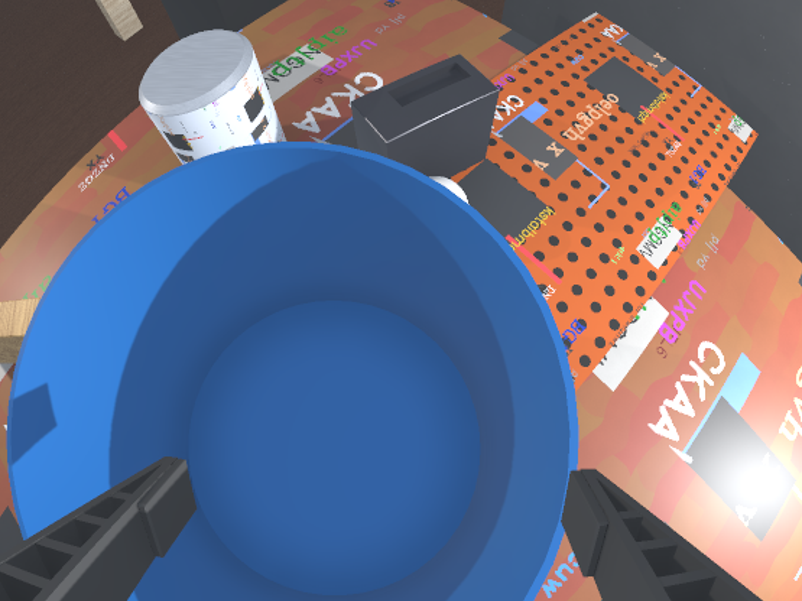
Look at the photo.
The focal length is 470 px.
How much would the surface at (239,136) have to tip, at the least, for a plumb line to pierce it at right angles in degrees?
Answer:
~90 degrees
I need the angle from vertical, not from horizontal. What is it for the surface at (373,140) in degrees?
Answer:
~1 degree
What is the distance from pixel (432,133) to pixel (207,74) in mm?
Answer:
~136 mm
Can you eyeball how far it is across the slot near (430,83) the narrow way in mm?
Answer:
~16 mm
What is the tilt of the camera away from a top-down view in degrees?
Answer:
~20 degrees
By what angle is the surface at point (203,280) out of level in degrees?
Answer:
~88 degrees
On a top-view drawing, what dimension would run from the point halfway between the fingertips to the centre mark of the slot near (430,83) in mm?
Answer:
~224 mm
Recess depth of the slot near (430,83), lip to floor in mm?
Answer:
~6 mm
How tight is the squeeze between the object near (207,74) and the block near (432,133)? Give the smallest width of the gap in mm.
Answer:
~55 mm
